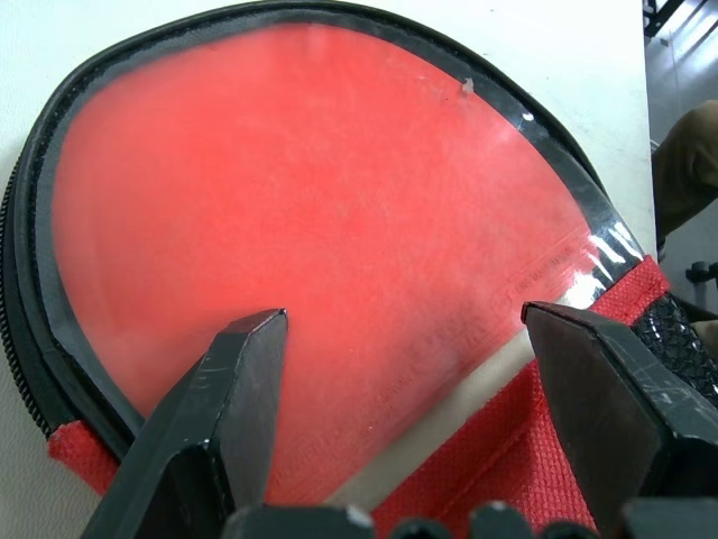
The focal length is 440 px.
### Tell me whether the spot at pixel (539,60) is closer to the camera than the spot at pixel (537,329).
No

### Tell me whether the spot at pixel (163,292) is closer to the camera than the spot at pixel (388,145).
Yes

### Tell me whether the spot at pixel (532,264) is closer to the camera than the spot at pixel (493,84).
Yes

